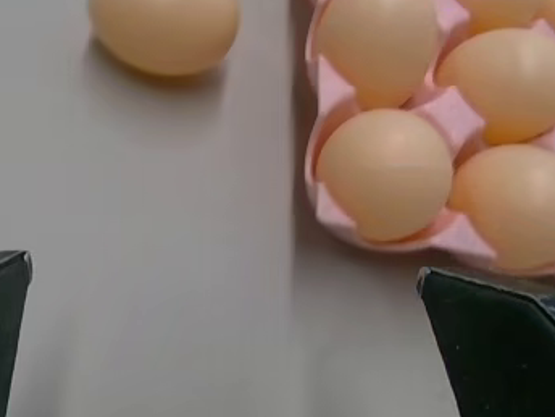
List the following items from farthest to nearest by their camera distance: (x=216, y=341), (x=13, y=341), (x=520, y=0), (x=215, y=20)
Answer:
(x=520, y=0) → (x=215, y=20) → (x=216, y=341) → (x=13, y=341)

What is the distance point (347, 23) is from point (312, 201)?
5.7 cm

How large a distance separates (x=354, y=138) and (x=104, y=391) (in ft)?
0.324

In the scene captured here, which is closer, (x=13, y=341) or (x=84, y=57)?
(x=13, y=341)

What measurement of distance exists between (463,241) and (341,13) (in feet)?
0.263

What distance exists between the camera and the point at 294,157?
224 mm

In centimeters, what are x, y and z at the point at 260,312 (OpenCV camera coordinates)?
(-0.5, 3.0, 18.4)

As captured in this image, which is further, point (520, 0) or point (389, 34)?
point (520, 0)

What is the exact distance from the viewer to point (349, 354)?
0.190 meters

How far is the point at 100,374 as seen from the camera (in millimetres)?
153

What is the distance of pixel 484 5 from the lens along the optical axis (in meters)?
0.241

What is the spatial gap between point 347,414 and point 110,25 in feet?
0.442

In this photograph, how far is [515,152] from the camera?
208 millimetres

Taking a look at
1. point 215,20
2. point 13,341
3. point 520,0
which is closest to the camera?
point 13,341

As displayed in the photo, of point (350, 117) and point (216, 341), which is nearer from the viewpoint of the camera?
point (216, 341)

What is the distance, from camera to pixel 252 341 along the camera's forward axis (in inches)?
6.99

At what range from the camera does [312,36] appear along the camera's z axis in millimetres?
220

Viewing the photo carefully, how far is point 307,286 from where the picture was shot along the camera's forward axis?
19.7cm

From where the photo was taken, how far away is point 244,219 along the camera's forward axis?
201 mm

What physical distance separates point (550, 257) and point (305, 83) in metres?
0.103

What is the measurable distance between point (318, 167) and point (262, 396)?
0.069 metres

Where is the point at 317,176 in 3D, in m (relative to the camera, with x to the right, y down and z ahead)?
(0.011, -0.009, 0.196)

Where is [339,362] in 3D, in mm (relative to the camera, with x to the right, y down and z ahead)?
(18, 45, 187)
